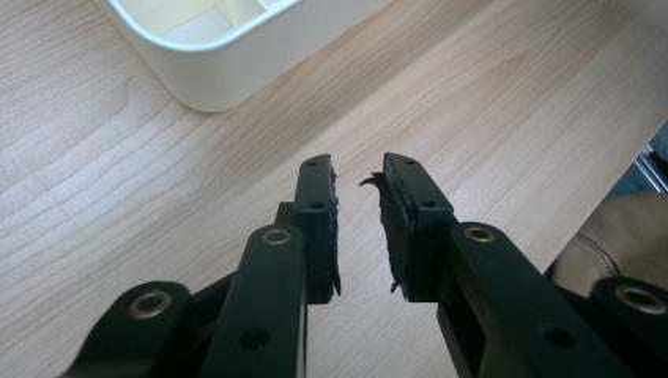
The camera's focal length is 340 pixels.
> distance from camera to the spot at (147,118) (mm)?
About 191 millimeters
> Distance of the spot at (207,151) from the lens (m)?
About 0.195 meters
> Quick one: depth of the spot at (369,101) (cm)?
About 22.5 centimeters
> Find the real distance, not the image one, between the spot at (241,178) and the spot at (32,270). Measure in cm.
About 10.9 centimeters
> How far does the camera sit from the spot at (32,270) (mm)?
About 165 millimeters
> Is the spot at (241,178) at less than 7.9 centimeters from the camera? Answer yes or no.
No
